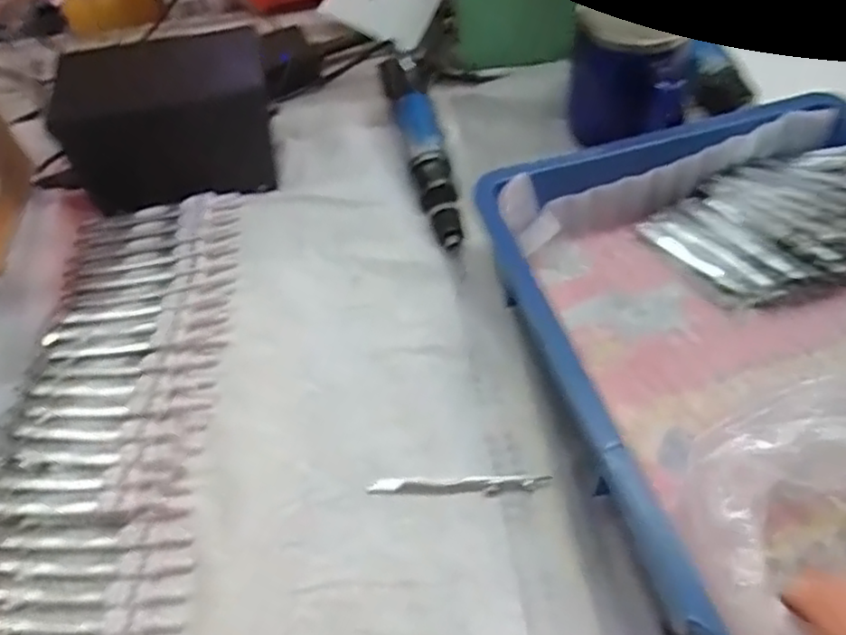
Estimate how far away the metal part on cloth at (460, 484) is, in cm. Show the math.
Edge pixels: (366, 489), (547, 484)
Real span across the line of sight: about 10.9 cm
Apparent span = sqrt((547 - 366)^2 + (489 - 484)^2) = 181 px
Focal length: about 670 px
Depth = focal length * real span / apparent span = 670 * 10.9 / 181 = 40.3 cm
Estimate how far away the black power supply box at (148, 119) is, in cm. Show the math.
Edge pixels: (48, 130), (268, 97)
Real span across the line of sight: about 17.4 cm
Apparent span = sqrt((268 - 48)^2 + (130 - 97)^2) = 222 px
Depth = focal length * real span / apparent span = 670 * 17.4 / 222 = 52.5 cm
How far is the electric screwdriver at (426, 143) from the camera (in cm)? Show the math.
Edge pixels: (396, 59), (454, 251)
Real span across the line of sight: about 16.8 cm
Apparent span = sqrt((454 - 396)^2 + (251 - 59)^2) = 201 px
Depth = focal length * real span / apparent span = 670 * 16.8 / 201 = 56.0 cm
